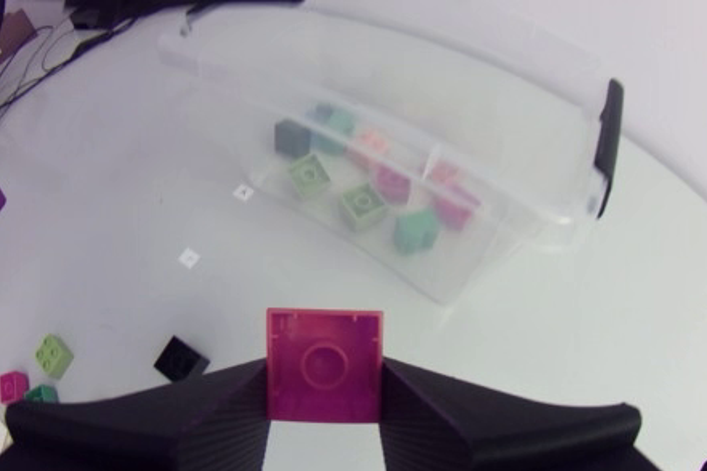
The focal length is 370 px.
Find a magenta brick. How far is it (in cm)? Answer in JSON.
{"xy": [323, 367], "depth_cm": 9.7}
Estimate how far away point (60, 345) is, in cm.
27.5
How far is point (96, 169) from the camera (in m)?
0.39
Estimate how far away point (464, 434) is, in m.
0.04
